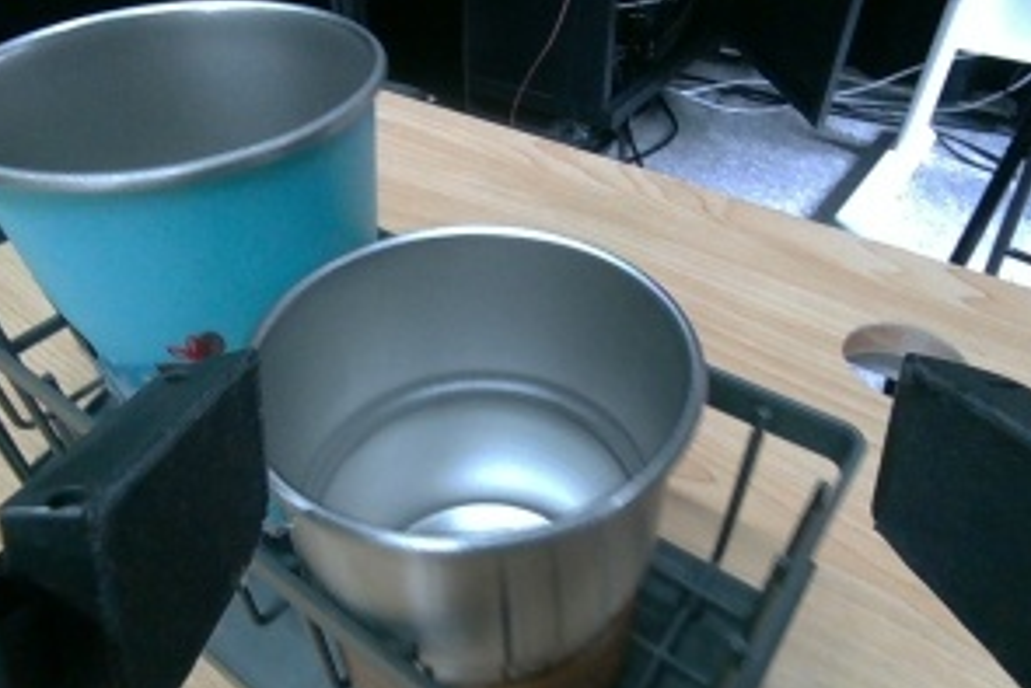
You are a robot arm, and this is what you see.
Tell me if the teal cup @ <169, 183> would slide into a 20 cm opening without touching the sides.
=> Yes
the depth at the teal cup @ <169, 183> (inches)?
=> Roughly 4.7 in from the viewpoint.
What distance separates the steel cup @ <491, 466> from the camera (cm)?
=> I'd say 18.6 cm.
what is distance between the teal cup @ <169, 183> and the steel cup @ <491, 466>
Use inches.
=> Estimated: 3.9 in.
